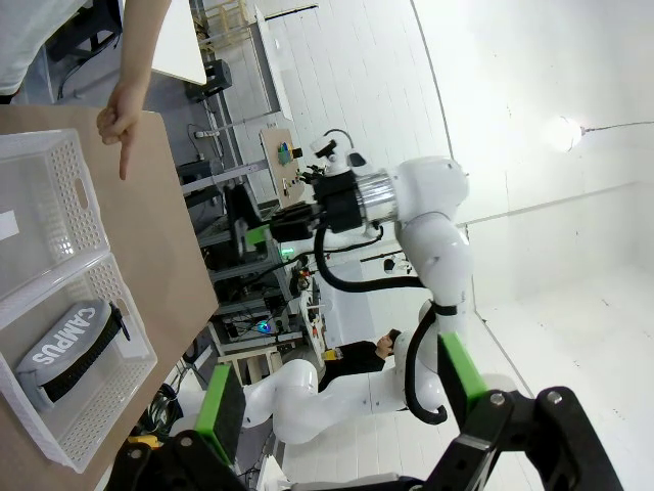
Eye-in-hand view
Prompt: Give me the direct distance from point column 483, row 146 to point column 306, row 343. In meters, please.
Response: 2.60

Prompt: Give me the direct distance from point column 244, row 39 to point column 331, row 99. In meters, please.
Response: 1.15

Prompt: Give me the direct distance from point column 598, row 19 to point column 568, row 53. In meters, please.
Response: 0.71

